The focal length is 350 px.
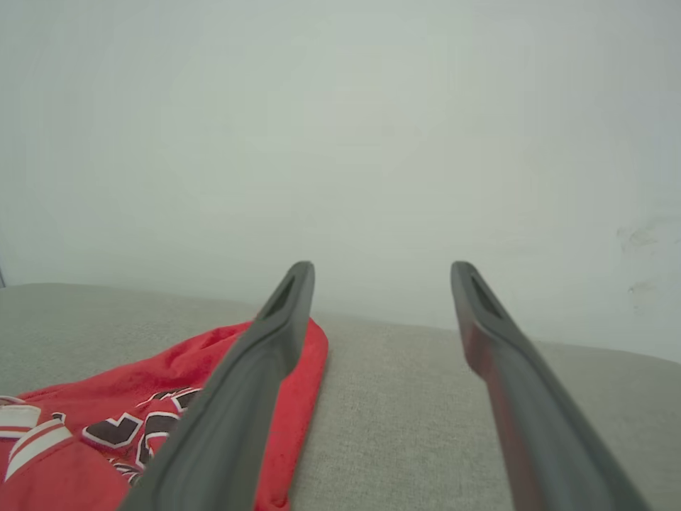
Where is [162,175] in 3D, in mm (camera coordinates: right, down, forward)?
(-362, -163, 740)

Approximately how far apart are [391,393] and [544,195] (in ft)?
1.393

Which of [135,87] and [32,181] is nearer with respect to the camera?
[135,87]

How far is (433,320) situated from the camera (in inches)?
26.10

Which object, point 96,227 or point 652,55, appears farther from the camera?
point 96,227

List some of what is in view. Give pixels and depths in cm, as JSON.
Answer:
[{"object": "garment", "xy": [105, 425], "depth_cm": 28.6}]

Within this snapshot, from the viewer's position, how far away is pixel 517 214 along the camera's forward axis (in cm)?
56.2

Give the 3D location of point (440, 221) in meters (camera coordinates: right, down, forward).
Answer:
(0.177, -0.061, 0.603)

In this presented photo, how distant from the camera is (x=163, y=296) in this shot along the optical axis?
0.588 m

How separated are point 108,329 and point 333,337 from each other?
290 millimetres

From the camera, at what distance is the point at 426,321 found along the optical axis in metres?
0.670

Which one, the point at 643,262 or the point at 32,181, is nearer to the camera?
the point at 643,262

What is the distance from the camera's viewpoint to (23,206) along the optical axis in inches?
34.79

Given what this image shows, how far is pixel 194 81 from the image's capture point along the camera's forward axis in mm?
660

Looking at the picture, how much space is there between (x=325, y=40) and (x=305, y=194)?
0.260 metres

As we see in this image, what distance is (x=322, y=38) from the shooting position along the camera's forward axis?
22.56 inches

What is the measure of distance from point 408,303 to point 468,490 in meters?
0.438

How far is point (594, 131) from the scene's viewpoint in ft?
1.617
